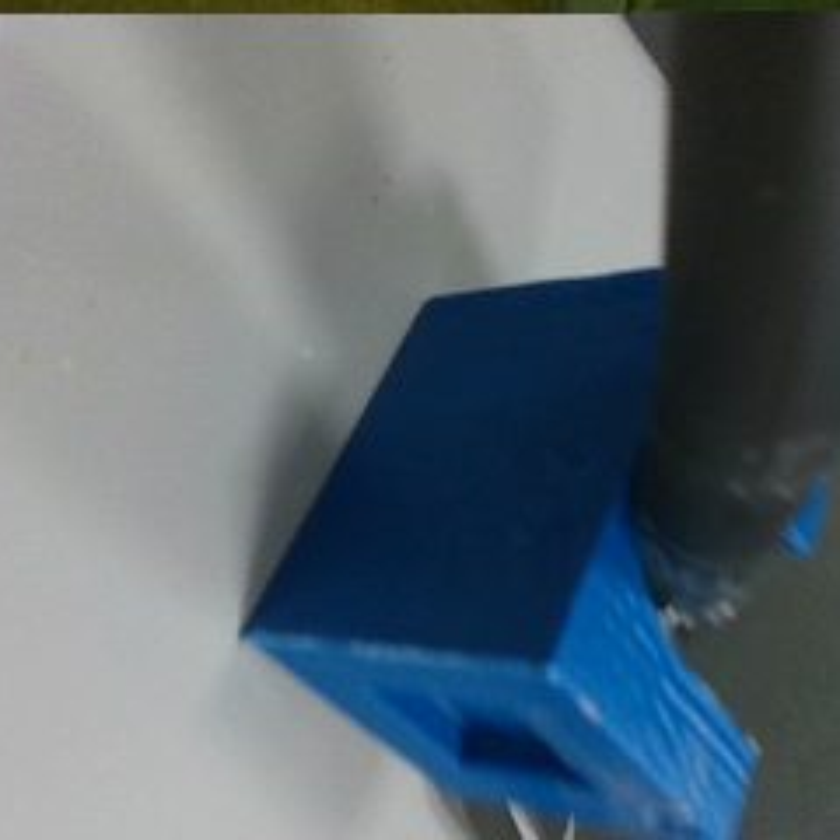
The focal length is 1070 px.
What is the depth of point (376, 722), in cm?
12.1
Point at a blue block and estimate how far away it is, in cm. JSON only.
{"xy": [456, 589], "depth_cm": 10.0}
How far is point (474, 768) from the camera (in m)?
0.123
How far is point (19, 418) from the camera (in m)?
0.082
